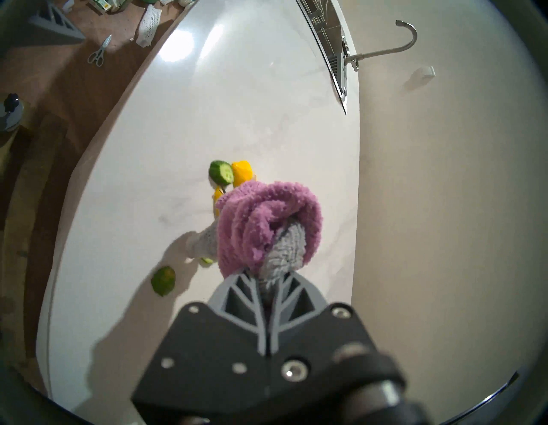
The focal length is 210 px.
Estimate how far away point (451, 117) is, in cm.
84.6
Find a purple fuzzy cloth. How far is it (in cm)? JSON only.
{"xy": [253, 210], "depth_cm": 10.6}
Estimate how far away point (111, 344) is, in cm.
11.9
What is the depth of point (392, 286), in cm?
81.5
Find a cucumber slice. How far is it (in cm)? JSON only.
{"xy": [221, 174], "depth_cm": 20.2}
